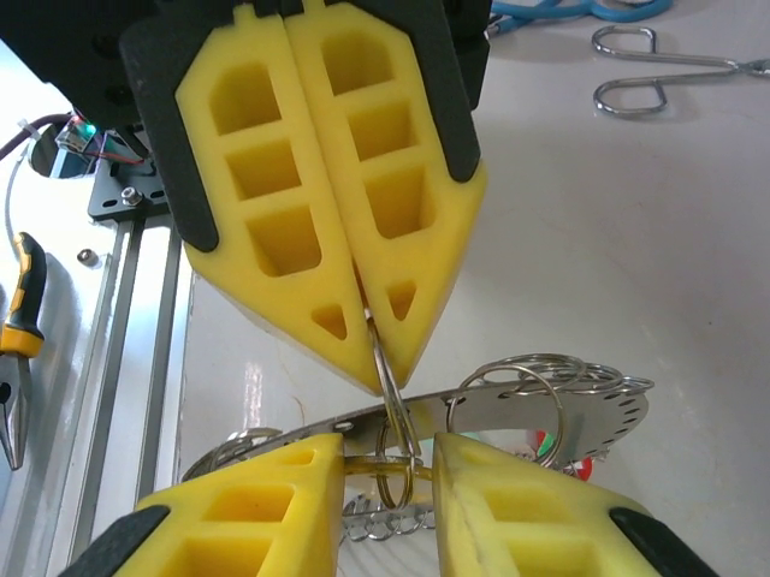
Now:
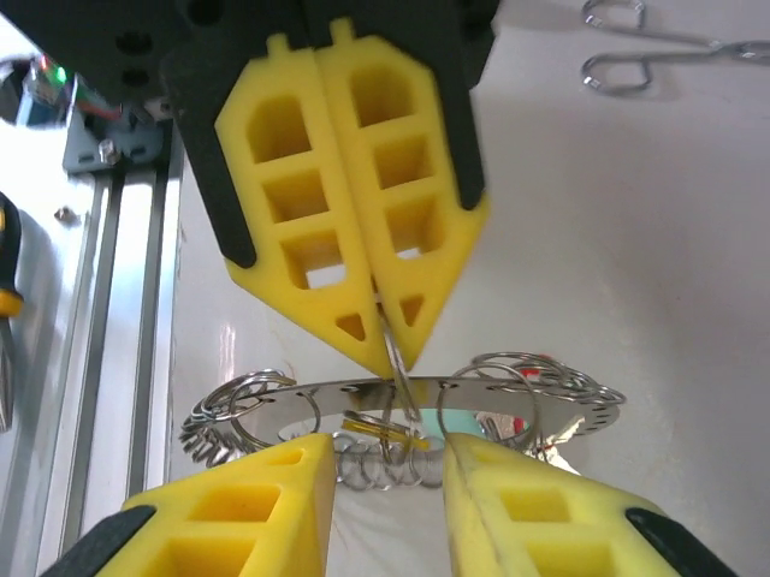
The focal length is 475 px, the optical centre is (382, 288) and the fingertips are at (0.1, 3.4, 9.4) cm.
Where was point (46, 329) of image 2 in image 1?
[63, 368]
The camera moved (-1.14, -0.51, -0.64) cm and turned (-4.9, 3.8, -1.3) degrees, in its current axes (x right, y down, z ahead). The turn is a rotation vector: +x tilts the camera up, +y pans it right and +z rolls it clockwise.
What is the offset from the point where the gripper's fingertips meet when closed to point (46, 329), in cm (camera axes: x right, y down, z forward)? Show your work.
In image 1: (63, 368)
Lens distortion: small
With the camera's turn undone = (63, 368) rotated by (4.9, -3.8, 1.3) degrees = (17, 322)
Disparity in x = 17 - 46 = -29 px
Pixels from centre = 17 - 382 = -365 px
Depth = (focal length · move right - pixels from centre · move ahead) / disparity = (475 · (-1.14) - (-365) · (-0.64)) / (-29) = (-541.5 - 233.6) / (-29) = -775.1 / (-29) = 26.7 cm
Right of the camera ≈ -19.2 cm
Down from the camera ≈ 2.4 cm
Offset = (right, down, depth) - fingertips = (-19.2, 2.4, 26.7) - (0.1, 3.4, 9.4) = (-19.3, -1.0, 17.3) cm
Is that point where the fingertips would close? no
